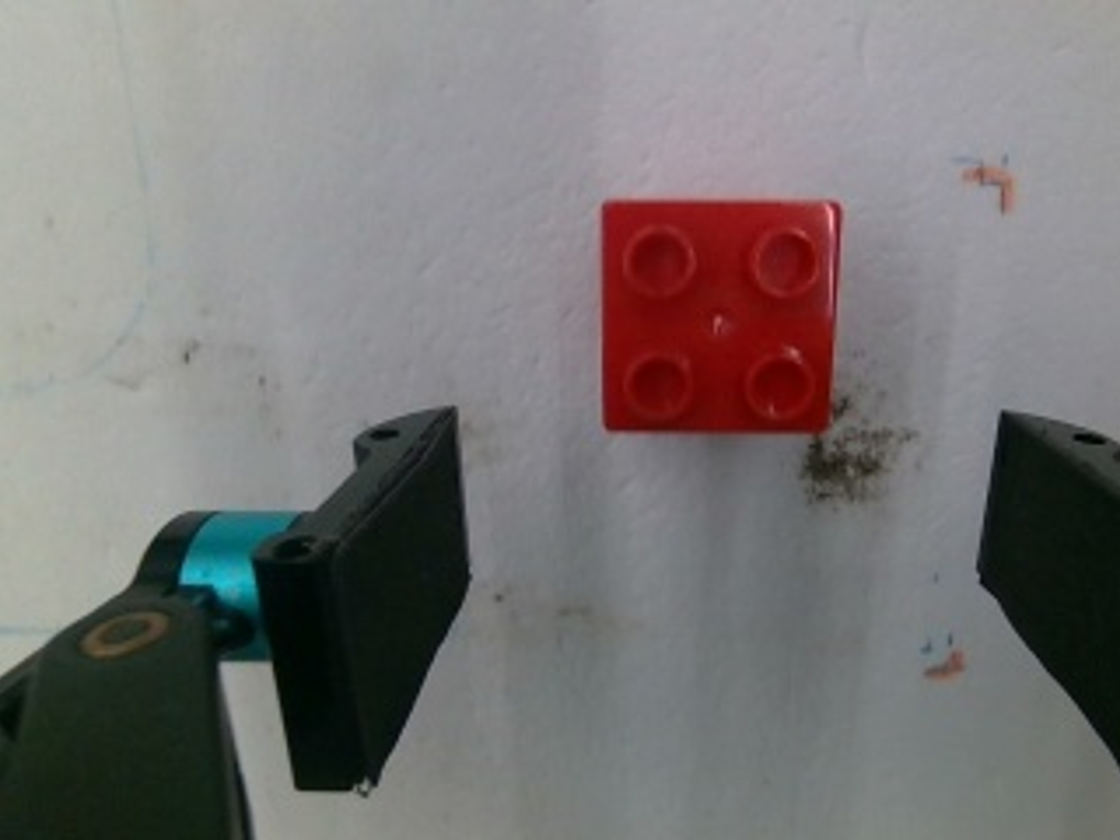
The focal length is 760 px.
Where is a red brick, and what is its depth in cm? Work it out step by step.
Pixel: (719, 316)
Endpoints: (603, 316), (834, 316)
Apparent size = 834 - 603 = 231 px
Physical size ~ 3.0 cm
Distance = focal length * physical size / apparent size = 760 * 3.0 / 231 = 9.9 cm
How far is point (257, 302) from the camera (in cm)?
14.0
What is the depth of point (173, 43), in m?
0.129
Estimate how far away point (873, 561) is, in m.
0.151
